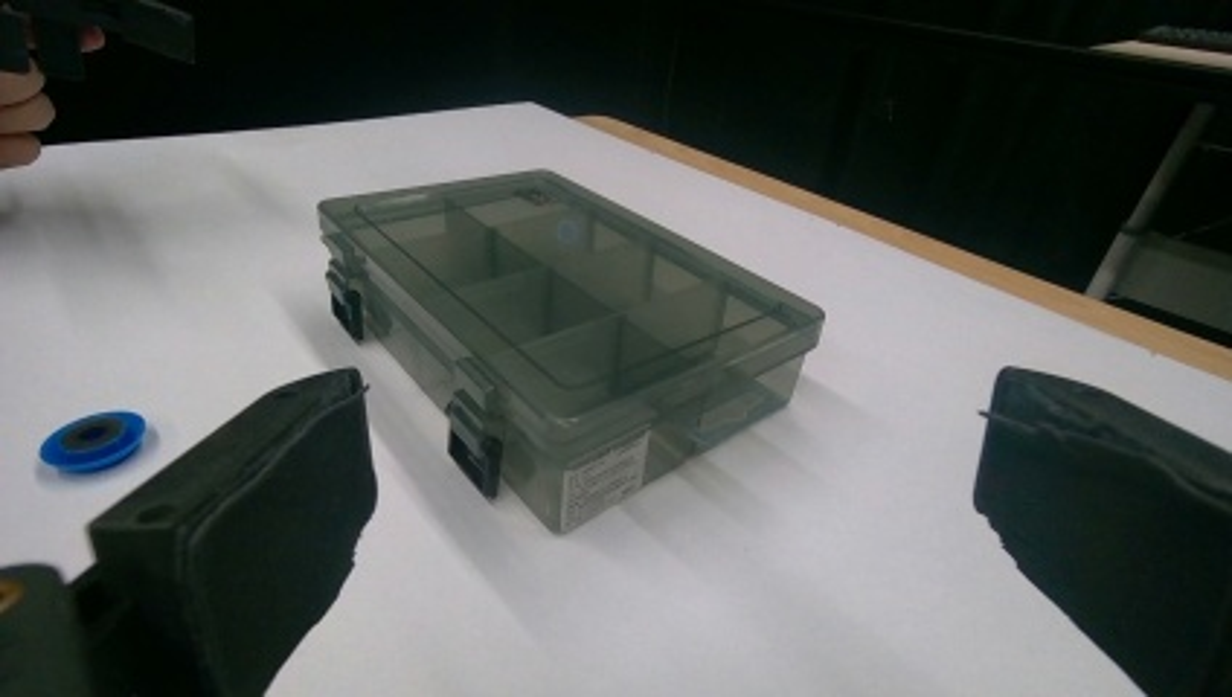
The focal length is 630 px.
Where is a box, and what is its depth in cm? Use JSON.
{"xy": [597, 344], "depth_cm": 23.3}
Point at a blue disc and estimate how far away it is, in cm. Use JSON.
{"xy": [91, 442], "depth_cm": 21.1}
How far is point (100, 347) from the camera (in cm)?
26.8
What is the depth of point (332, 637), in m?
0.17
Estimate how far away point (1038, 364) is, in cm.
32.4
